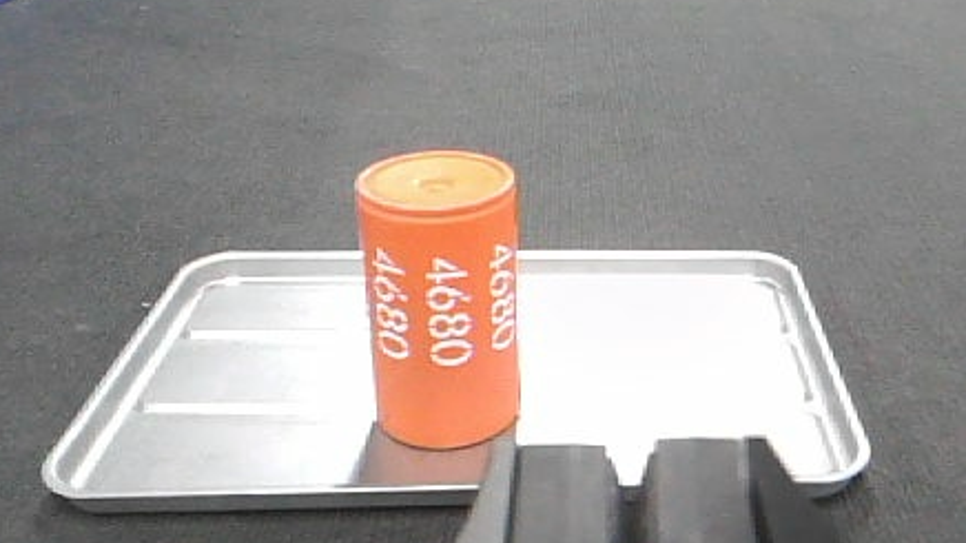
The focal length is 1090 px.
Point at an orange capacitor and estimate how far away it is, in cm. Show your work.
Pixel: (439, 295)
Endpoints: (434, 150), (451, 449)
Apparent span = √((451 − 434)² + (449 − 150)²) = 299 px
True span ≈ 9.0 cm
Distance from the camera = focal length × true span ÷ apparent span = 1090 × 9.0 ÷ 299 = 32.8 cm
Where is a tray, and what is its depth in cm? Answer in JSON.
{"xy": [240, 362], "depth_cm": 36.9}
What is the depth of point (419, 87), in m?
0.629
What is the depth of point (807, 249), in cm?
45.7
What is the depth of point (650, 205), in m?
0.494
